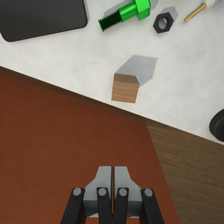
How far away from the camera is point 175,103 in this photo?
11.40 inches

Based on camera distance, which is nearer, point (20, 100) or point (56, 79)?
point (56, 79)

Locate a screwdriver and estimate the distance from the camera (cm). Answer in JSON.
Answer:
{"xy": [204, 5], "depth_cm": 20.0}

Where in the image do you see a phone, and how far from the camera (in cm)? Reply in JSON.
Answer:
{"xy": [40, 18], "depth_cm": 21.8}

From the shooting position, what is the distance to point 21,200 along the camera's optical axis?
0.38m

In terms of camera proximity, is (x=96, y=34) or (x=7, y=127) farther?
(x=7, y=127)

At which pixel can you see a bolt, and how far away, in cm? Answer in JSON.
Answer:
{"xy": [127, 13], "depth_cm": 19.8}

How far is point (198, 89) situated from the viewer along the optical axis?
274 mm

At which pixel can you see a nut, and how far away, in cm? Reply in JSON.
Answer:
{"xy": [168, 22], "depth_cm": 21.4}

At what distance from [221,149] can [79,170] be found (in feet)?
4.14

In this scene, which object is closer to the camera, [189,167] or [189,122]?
[189,122]

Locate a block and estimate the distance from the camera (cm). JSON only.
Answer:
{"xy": [124, 88], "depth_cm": 22.0}

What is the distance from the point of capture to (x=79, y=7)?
210mm

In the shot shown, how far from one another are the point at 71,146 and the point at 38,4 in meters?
0.51

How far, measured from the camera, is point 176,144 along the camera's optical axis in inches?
45.30

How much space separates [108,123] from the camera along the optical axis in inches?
34.03

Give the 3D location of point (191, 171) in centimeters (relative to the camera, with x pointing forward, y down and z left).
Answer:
(130.4, 58.0, -77.9)

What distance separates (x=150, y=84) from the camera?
27.2cm

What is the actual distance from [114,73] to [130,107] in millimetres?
84

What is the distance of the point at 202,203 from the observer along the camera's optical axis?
155.6 centimetres

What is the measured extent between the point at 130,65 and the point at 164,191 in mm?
570

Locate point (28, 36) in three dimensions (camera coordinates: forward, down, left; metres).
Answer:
(0.231, -0.130, 0.145)
